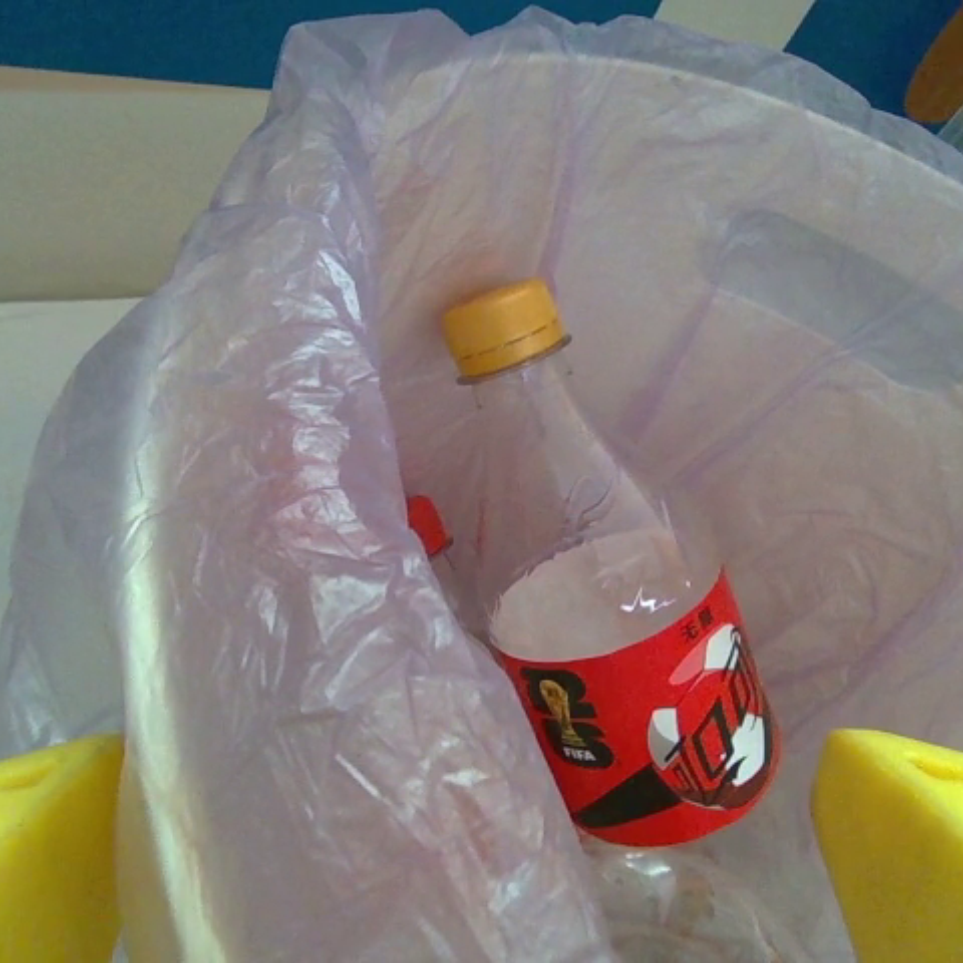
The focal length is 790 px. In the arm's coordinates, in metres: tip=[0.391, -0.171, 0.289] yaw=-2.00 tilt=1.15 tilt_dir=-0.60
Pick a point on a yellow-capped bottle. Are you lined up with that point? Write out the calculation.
Yellow-capped bottle: pixel (606, 592)
Going straight down, the gripper lands: below the image
Error right in the image ~ 0.061 m
Error up in the image ~ 0.074 m
Image right, in the arm's axes = (cos(yaw), sin(yaw)) = (cos(-2.00), sin(-2.00)) = (-0.416, -0.909)
Image up, in the arm's axes = (-sin(yaw), cos(yaw)) = (0.909, -0.416)
Move = error right * image right + error up * image up = 0.061 * (-0.416, -0.909) + 0.074 * (0.909, -0.416) = (0.042, -0.086) m
Target = tip + move = (0.391, -0.171) + (0.042, -0.086) = (0.433, -0.257) m
Length of the move = sqrt(0.042**2 + (-0.086)**2) = 0.096 m
Lined up (within 0.02 m)? 0.096 >= 0.02, so no
